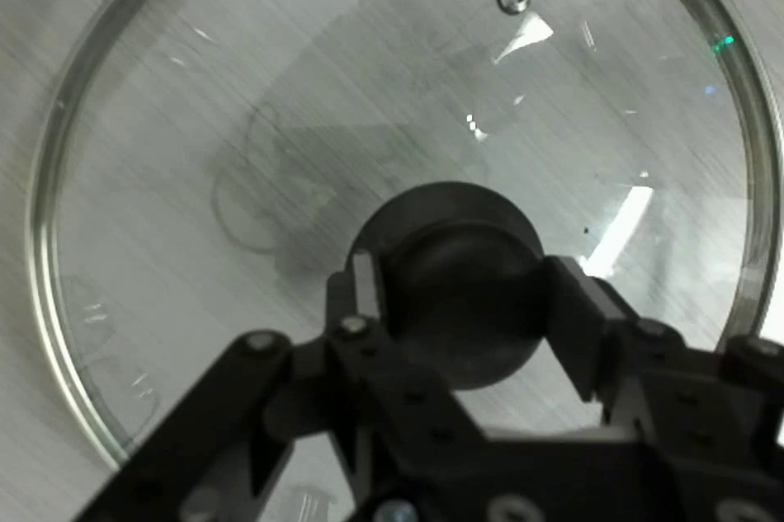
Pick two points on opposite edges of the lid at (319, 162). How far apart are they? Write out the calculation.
True span ≈ 24.1 cm
Edge pixels: (29, 218), (764, 77)
Span in pixels = √((764 − 29)² + (218 − 77)²) = 748 px
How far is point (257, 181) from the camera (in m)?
0.217
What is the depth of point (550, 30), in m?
0.228
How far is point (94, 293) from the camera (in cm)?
21.8
